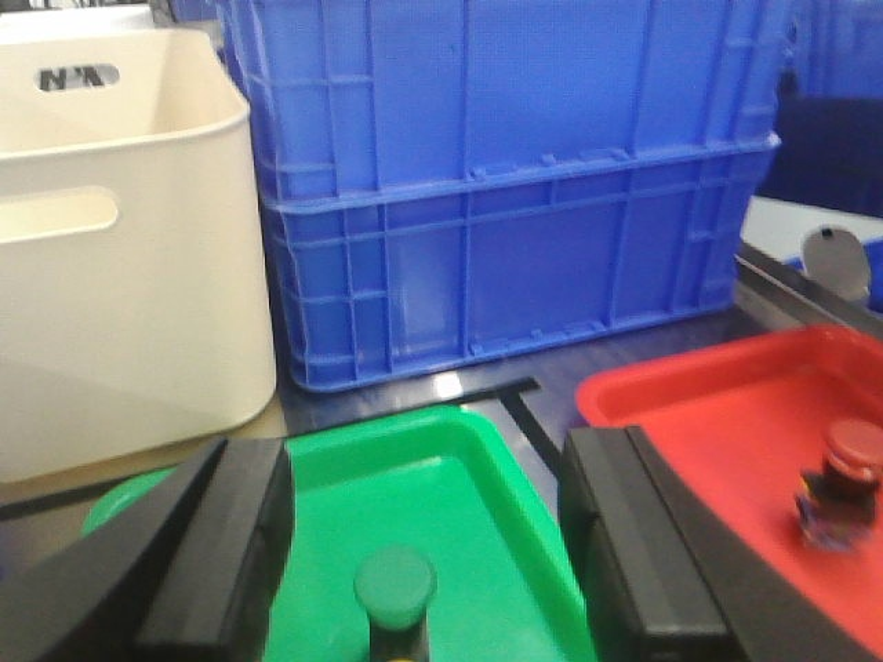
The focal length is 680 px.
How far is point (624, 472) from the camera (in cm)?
9.7
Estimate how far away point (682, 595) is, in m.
0.07
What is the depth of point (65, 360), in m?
0.42
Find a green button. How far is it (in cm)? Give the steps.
Location: (395, 597)
Opposite edges: (360, 603), (429, 603)
Apparent size = 429 - 360 = 69 px
Actual size: about 3.0 cm
Distance = focal length * actual size / apparent size = 680 * 3.0 / 69 = 29.6 cm
